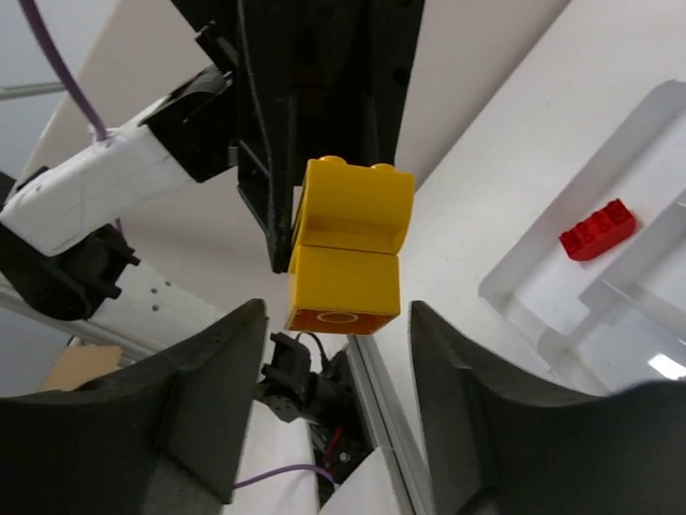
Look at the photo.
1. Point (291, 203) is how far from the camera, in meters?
0.158m, roughly.
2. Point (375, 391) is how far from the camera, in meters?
0.558m, roughly.
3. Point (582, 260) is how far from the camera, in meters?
0.397m, roughly.
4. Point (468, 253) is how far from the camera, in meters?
0.556m, roughly.
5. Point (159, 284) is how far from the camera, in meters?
0.469m, roughly.
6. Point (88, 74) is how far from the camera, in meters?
0.624m, roughly.
